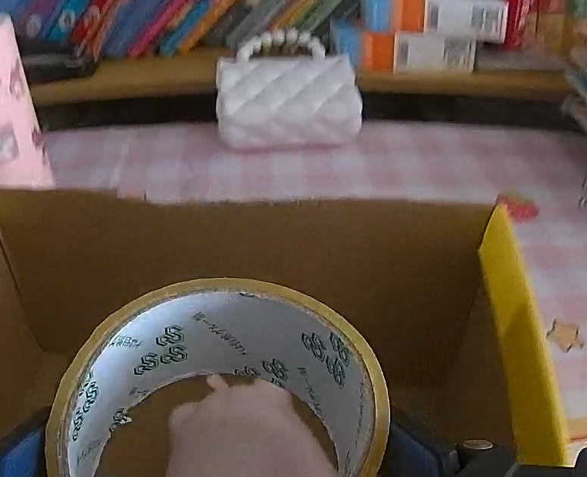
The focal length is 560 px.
<question>checking depth order, pixel (374, 129) or pixel (530, 460) nearer the camera?</question>
<answer>pixel (530, 460)</answer>
<question>Need to know the nearer one: pixel (500, 143) or pixel (13, 391).</question>
<answer>pixel (13, 391)</answer>
<question>From where this photo was taken, how far away is pixel (380, 57) (centimetres)? Just the number.</question>
<answer>53.4</answer>
<question>Compared with pixel (360, 148), is pixel (355, 244) closer to the camera? (Y/N)</question>
<answer>Y</answer>
